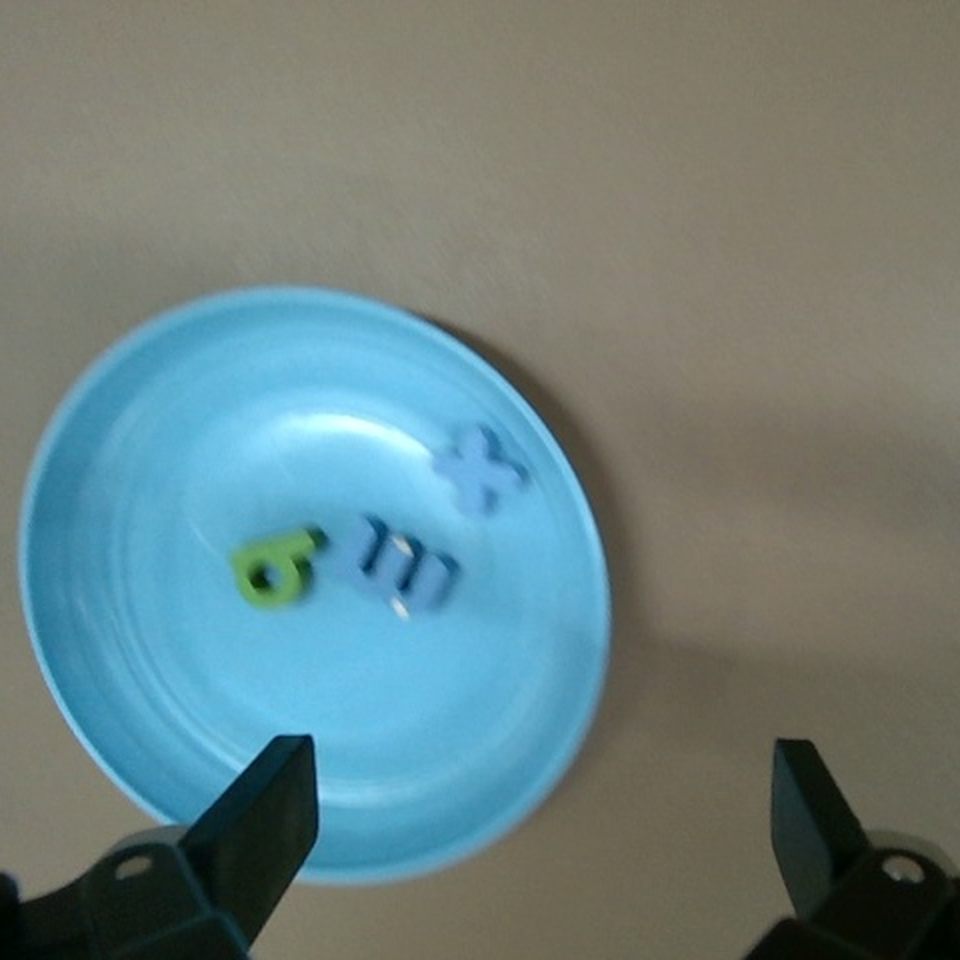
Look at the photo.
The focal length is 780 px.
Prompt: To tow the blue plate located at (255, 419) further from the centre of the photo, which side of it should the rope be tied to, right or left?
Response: left

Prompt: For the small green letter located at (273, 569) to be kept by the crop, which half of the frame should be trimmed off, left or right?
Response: right

